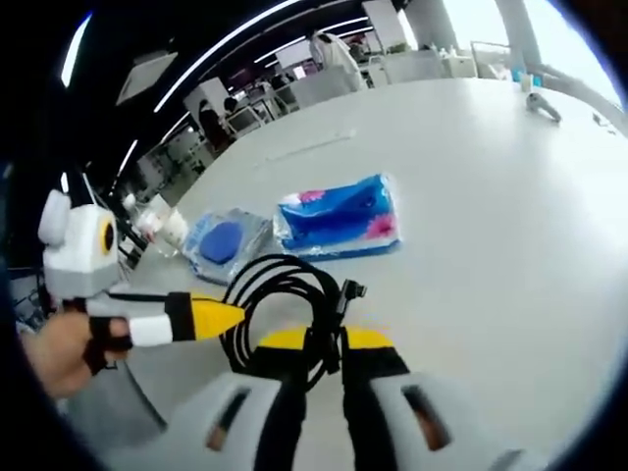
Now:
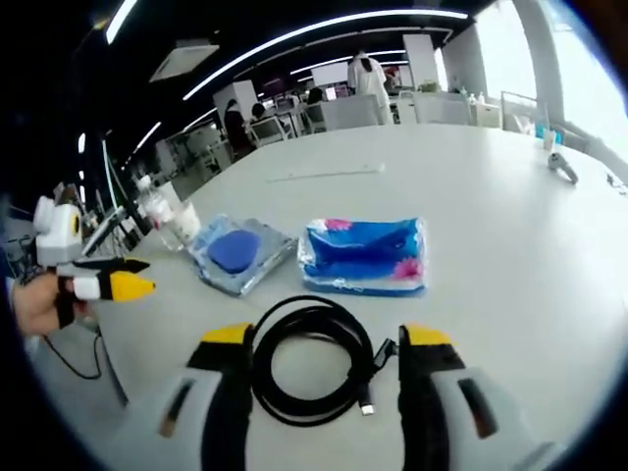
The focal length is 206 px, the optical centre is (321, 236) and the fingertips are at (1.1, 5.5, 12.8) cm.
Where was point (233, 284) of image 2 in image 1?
[222, 273]
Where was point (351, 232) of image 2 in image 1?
[323, 200]
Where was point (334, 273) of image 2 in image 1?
[310, 242]
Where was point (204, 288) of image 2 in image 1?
[201, 284]
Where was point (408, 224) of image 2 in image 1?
[373, 180]
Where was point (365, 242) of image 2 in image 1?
[333, 207]
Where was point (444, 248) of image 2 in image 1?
[417, 199]
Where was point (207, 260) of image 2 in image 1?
[199, 257]
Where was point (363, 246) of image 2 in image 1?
[332, 211]
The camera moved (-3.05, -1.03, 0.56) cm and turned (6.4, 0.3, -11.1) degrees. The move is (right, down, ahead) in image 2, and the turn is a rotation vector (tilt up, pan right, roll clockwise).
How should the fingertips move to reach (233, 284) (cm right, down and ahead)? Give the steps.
In image 1: (222, 273)
Lens distortion: too large to triangulate
Depth by eye ≈ 23.7 cm
Right of the camera ≈ -11.2 cm
Down from the camera ≈ 6.0 cm
From the fingertips = (right, down, depth) − fingertips = (-11.2, 6.0, 23.7) − (1.1, 5.5, 12.8) = (-12.3, 0.5, 10.9) cm
Between the fingers? no
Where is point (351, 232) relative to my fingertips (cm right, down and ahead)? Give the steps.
In image 1: (323, 200)
Lens distortion: small
With the camera's turn undone = (323, 200) rotated by (-6.4, -0.3, 11.1) degrees = (327, 224)
Disparity in x = 327 − 351 = -24 px
Pixels from centre = 327 − 321 = 6 px
Depth = (focal length × move right − pixels from centre × move ahead) ÷ disparity = (206 × (-3.05) − 6 × 0.56) ÷ (-24) = (-628.3 − 3.36) ÷ (-24) = -631.66 ÷ (-24) = 26.3 cm
Right of the camera = (x − centre x) × depth ÷ focal length = (351 − 321) × 26.3 ÷ 206 = 3.8 cm
Down from the camera = (y − centre y) × depth ÷ focal length = (232 − 236) × 26.3 ÷ 206 = -0.5 cm
From the fingertips = (right, down, depth) − fingertips = (3.8, -0.5, 26.3) − (1.1, 5.5, 12.8) = (2.7, -6.0, 13.5) cm
Between the fingers? no
